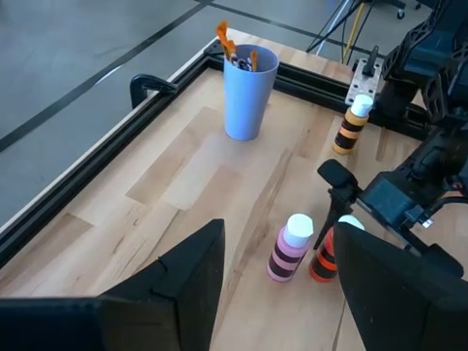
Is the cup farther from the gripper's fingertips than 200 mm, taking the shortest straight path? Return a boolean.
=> True
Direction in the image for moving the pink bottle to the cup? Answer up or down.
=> up
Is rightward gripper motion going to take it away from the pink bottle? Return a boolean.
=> False
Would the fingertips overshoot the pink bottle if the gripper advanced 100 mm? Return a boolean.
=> False
